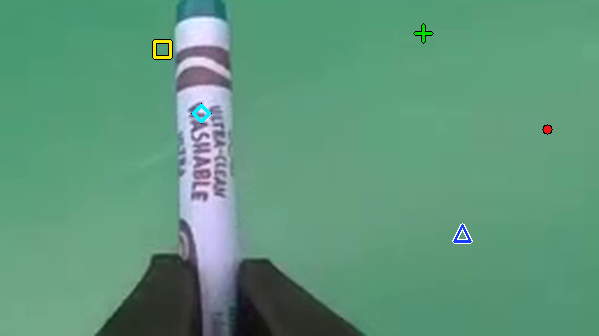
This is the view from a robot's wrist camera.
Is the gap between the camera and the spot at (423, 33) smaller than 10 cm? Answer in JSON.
{"answer": false}
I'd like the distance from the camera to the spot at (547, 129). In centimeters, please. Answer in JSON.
{"answer_cm": 20.8}
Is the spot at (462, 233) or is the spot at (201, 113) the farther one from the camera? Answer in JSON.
{"answer": "spot at (462, 233)"}
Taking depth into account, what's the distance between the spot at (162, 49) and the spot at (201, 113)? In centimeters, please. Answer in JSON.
{"answer_cm": 9.0}
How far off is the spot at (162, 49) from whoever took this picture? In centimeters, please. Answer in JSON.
{"answer_cm": 19.5}
